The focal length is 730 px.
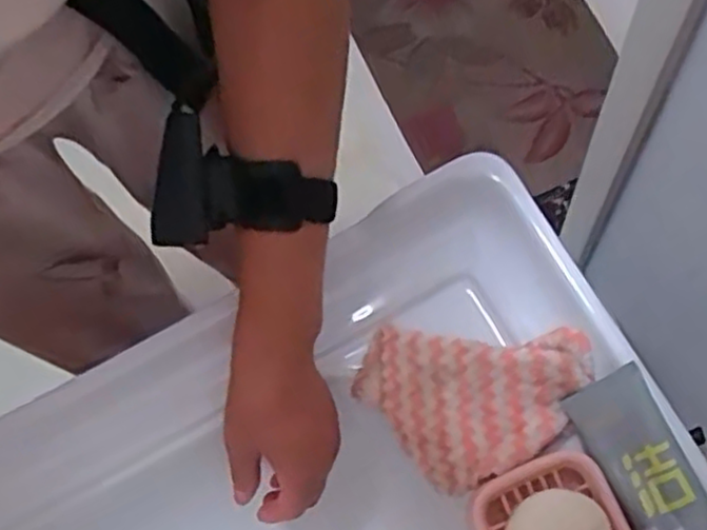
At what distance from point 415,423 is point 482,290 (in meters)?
0.103

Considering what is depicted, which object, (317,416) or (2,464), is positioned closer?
(317,416)

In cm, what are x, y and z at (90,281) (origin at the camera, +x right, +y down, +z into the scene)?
(-23.6, 2.5, 73.9)

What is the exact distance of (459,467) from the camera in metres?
0.458

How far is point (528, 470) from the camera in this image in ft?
1.406

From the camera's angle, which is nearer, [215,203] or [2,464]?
[215,203]

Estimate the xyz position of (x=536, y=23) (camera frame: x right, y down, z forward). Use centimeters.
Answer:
(36.4, -44.9, 146.7)

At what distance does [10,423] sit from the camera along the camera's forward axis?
61.7 centimetres

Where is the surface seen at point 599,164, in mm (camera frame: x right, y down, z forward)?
(303, -117, 888)

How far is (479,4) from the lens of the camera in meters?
1.489

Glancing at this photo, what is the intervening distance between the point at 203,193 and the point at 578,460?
10.52 inches

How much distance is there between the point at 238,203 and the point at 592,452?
0.254 meters

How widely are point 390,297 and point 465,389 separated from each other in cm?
10.1

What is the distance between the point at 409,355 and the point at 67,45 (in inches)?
10.13

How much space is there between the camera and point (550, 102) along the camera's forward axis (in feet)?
4.568

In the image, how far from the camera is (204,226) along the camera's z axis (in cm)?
43.9

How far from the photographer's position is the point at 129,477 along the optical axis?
617 mm

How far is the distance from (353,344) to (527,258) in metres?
0.145

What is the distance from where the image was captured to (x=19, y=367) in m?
1.375

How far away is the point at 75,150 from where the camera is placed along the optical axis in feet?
2.267
